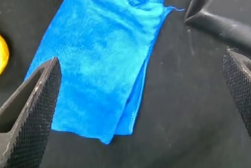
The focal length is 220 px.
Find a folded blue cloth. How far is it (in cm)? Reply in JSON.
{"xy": [101, 49], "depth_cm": 23.4}
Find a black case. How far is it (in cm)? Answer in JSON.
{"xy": [247, 22], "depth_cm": 27.7}
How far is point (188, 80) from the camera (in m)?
0.284
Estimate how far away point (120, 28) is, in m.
0.241
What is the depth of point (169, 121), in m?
0.269
